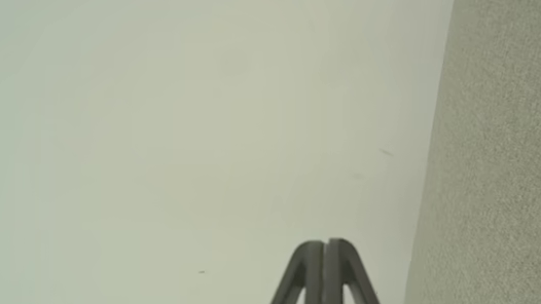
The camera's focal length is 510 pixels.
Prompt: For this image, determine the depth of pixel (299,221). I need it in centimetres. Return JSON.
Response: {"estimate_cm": 67}

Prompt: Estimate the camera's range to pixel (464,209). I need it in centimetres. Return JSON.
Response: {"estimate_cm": 33}

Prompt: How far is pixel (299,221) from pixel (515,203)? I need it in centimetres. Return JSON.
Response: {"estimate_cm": 43}

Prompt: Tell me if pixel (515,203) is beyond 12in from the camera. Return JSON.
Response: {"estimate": false}

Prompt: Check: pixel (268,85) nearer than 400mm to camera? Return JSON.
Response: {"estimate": false}

